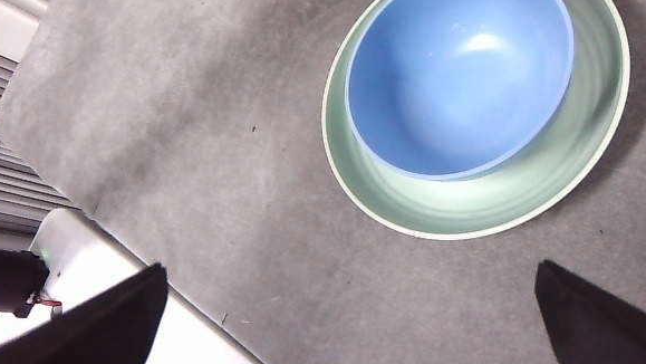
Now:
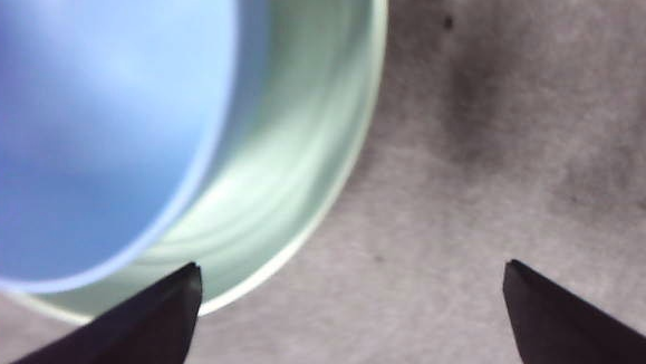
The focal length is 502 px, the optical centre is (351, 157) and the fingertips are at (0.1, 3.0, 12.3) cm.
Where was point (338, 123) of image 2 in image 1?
[580, 156]
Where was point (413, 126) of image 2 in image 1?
[629, 158]
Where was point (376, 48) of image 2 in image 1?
[617, 115]
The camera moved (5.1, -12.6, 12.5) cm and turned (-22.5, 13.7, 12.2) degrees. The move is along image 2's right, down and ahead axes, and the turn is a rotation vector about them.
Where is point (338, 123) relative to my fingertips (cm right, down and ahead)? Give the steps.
Same point in image 1: (580, 156)
Lens distortion: small
Corrected for the turn = (580, 156) rotated by (22.5, -13.7, -12.2) degrees = (434, -82)
Parallax in y = -82 - 123 = -205 px
Pixels from centre = -82 - 157 = -239 px
Depth = (focal length * move down - pixels from centre * move ahead) / parallax = (502 * (-12.6) - (-239) * 12.5) / (-205) = (-6325.2 - (-2987.5)) / (-205) = -3337.7 / (-205) = 16.3 cm
Right of the camera = (x - centre x) * depth / focal length = (338 - 351) * 16.3 / 502 = -0.4 cm
Down from the camera = (y - centre y) * depth / focal length = (123 - 157) * 16.3 / 502 = -1.1 cm
Offset = (right, down, depth) - fingertips = (-0.4, -1.1, 16.3) - (0.1, 3.0, 12.3) = (-0.5, -4.1, 4.0) cm
Between the fingers? no
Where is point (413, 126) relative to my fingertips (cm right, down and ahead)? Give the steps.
Same point in image 1: (629, 158)
Lens distortion: small
Corrected for the turn = (629, 158) rotated by (22.5, -13.7, -12.2) degrees = (480, -87)
Parallax in y = -87 - 126 = -213 px
Pixels from centre = -87 - 157 = -244 px
Depth = (focal length * move down - pixels from centre * move ahead) / parallax = (502 * (-12.6) - (-244) * 12.5) / (-213) = (-6325.2 - (-3050)) / (-213) = -3275.2 / (-213) = 15.4 cm
Right of the camera = (x - centre x) * depth / focal length = (413 - 351) * 15.4 / 502 = 1.9 cm
Down from the camera = (y - centre y) * depth / focal length = (126 - 157) * 15.4 / 502 = -1.0 cm
Offset = (right, down, depth) - fingertips = (1.9, -1.0, 15.4) - (0.1, 3.0, 12.3) = (1.8, -4.0, 3.1) cm
Between the fingers? no
